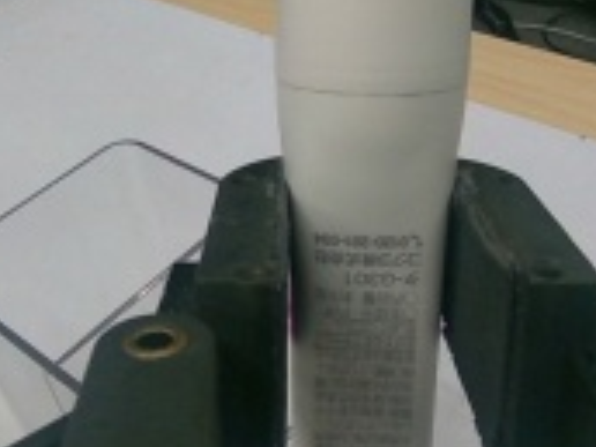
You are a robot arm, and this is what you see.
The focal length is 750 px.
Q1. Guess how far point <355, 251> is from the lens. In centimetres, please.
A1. 9

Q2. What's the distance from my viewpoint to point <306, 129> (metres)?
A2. 0.09

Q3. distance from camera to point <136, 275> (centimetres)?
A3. 21

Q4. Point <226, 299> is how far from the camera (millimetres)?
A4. 77

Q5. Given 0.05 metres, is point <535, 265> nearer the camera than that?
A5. No.

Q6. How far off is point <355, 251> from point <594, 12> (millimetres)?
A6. 1680

